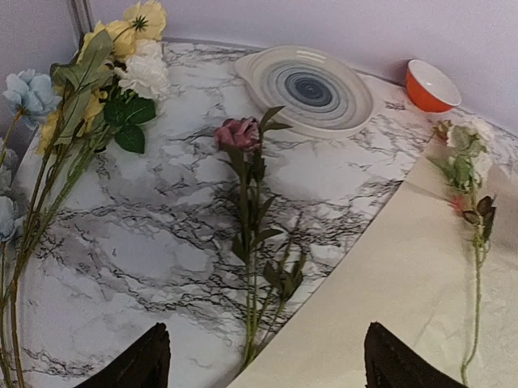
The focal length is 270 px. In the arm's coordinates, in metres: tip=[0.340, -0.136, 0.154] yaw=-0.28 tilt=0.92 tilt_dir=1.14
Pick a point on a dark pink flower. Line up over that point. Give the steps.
Dark pink flower: pixel (237, 134)
Spot straight below the gripper: (235, 334)
Error right in the image ≈ -0.008 m
Error up in the image ≈ 0.183 m
Image right, in the arm's axes = (cos(yaw), sin(yaw)) = (cos(-0.28), sin(-0.28)) = (0.961, -0.276)
Image up, in the arm's axes = (-sin(yaw), cos(yaw)) = (0.276, 0.961)
Move = error right * image right + error up * image up = -0.008 * (0.961, -0.276) + 0.183 * (0.276, 0.961) = (0.043, 0.178) m
New position = tip + move = (0.340, -0.136) + (0.043, 0.178) = (0.383, 0.042) m
Length of the move = sqrt(0.043^2 + 0.178^2) = 0.183 m
Lined up to begin with (within 0.02 m)? 0.183 >= 0.02, so no
